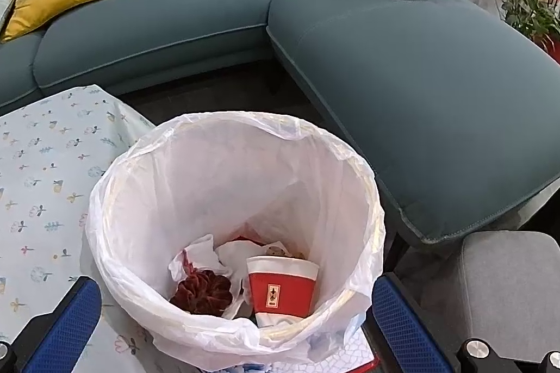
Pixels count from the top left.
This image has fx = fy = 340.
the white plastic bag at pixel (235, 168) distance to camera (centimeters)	41.4
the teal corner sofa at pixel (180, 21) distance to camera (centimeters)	82.7
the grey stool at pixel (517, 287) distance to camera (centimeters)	37.8
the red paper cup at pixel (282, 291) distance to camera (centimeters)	38.2
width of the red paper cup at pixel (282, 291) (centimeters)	8.3
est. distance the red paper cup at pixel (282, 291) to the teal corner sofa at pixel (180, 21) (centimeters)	75.1
